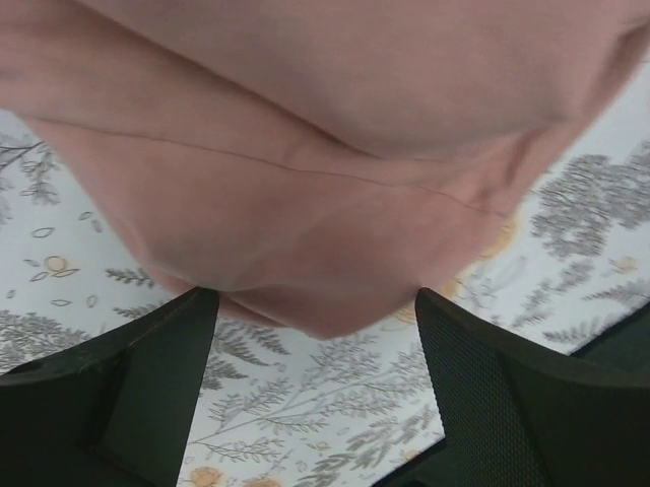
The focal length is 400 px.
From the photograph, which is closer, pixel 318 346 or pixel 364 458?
pixel 318 346

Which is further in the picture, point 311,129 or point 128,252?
point 128,252

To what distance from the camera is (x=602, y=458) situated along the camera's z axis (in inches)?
2.18

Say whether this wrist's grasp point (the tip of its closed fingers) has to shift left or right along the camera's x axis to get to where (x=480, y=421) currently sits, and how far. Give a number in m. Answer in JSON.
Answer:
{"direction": "right", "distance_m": 0.038}

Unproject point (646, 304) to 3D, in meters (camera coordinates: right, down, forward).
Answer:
(0.192, 0.034, 0.230)

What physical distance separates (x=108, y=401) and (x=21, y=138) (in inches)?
4.26

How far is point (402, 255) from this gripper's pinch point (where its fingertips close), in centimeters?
4.3

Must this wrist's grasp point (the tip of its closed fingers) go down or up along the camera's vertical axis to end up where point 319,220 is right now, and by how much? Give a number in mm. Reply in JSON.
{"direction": "up", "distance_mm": 28}

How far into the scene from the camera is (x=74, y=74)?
4.66 inches

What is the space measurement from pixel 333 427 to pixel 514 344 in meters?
0.173

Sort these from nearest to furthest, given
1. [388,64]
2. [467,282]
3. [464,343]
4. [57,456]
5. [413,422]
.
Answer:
[57,456], [464,343], [388,64], [467,282], [413,422]

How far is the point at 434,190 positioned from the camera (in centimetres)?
16.0

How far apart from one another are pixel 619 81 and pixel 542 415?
0.150 m

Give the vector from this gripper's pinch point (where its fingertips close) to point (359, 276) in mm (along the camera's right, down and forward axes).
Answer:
(19, -6, 14)

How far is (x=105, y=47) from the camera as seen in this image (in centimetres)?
11.7

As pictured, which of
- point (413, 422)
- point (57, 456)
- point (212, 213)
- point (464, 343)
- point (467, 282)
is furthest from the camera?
point (413, 422)

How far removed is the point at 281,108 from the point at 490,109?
0.230ft

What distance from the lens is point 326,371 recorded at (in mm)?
212

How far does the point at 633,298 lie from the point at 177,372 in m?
0.248

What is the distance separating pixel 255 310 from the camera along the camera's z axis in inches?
6.68

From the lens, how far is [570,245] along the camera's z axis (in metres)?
0.198

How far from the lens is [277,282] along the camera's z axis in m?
0.158

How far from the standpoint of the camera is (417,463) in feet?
0.887

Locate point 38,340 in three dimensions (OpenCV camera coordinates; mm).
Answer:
(-123, 41, 174)

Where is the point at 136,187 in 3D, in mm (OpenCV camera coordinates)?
(-62, -21, 136)

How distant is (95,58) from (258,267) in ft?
0.280
